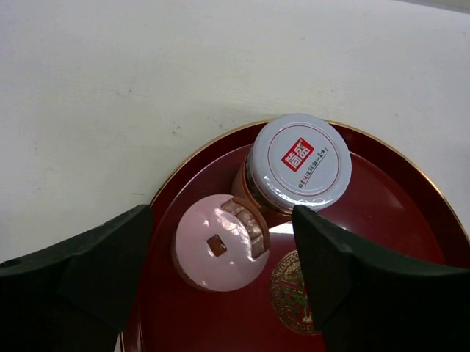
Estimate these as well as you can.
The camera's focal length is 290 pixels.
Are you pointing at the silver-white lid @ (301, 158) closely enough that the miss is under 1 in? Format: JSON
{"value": false}

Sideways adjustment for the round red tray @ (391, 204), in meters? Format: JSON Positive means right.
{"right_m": 0.161}

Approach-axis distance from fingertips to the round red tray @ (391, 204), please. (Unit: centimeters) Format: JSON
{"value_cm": 7.4}

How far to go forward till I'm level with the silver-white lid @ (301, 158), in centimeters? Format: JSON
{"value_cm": 3.5}

